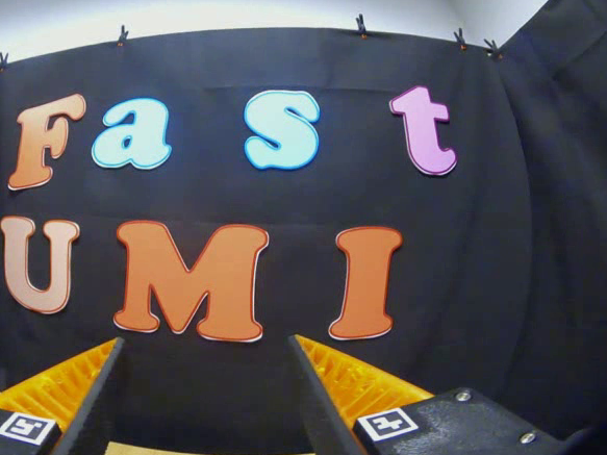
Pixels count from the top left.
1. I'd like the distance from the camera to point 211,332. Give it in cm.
73.4 cm
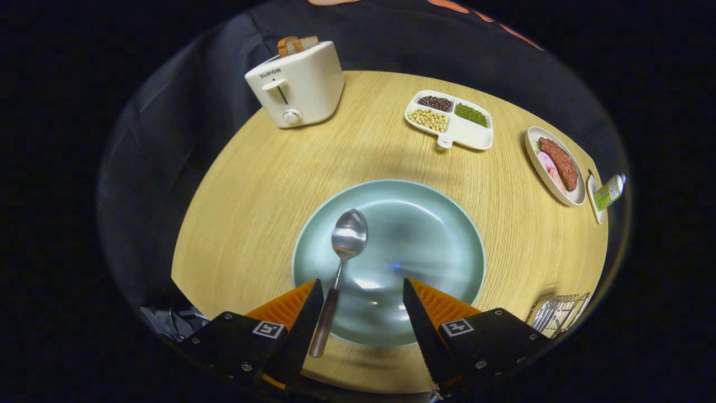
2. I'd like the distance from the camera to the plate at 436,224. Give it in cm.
20.5 cm
